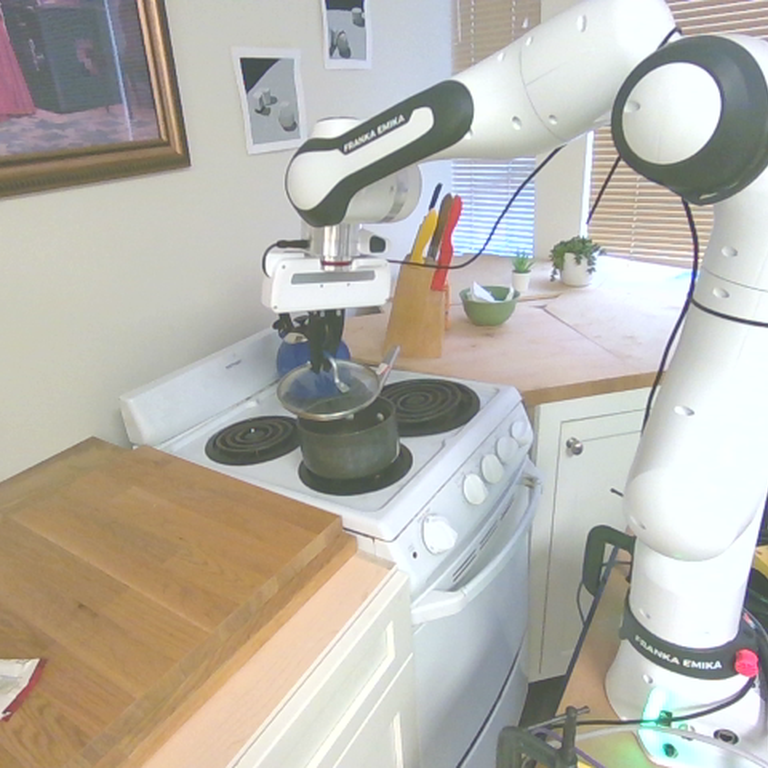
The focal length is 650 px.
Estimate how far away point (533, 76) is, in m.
0.58
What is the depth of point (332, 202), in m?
0.73
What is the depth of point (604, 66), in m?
0.55
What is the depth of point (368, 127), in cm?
68.0
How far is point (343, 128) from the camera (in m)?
0.83
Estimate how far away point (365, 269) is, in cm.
94.4
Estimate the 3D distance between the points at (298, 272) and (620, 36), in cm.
47.8
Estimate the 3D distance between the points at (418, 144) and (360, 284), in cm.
31.5
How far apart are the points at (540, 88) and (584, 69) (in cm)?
4.2
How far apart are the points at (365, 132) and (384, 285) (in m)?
0.31
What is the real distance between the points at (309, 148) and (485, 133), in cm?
20.9
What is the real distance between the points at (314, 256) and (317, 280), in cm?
3.4
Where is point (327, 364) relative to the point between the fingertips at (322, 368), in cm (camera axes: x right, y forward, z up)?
0.8, -0.9, 0.7
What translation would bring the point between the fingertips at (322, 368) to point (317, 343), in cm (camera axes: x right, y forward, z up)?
-0.6, -3.0, 3.7
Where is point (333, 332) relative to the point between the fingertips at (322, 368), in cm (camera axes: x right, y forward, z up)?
1.7, -2.4, 5.4
